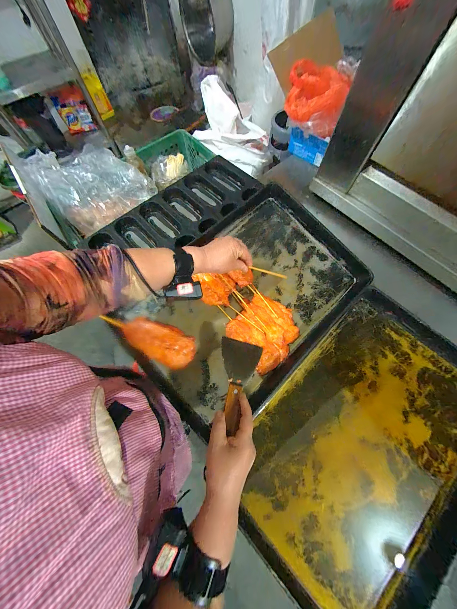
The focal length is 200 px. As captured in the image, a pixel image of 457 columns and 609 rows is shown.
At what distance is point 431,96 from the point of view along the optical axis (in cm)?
42.0

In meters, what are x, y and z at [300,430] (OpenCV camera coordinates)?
(0.168, 0.295, 0.465)

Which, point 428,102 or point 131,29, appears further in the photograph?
point 131,29

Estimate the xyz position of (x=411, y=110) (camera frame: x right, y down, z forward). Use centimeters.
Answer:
(41.7, -44.2, 45.4)

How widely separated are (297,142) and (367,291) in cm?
65.9

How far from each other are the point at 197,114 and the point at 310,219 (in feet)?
6.973

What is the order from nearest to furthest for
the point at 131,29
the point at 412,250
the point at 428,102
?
the point at 428,102
the point at 412,250
the point at 131,29

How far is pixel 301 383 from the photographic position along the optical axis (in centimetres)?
49.0

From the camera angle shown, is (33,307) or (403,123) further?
(403,123)

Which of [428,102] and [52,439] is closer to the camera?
[52,439]

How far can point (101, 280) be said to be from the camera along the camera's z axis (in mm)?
300

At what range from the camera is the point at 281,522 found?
403mm

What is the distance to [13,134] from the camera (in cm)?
135.6

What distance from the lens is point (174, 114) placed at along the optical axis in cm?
204.5

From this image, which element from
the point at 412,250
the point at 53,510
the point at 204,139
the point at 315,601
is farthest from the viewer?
the point at 204,139

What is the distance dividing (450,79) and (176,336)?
0.768 m

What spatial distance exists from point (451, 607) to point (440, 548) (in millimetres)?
1377

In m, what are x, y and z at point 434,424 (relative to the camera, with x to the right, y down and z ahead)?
(0.465, 0.272, 0.450)

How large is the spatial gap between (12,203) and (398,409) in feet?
8.211

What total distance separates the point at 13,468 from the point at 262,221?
651 millimetres

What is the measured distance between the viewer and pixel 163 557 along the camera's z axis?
23.5 cm

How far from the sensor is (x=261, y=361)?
50.8cm

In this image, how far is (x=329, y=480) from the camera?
430mm
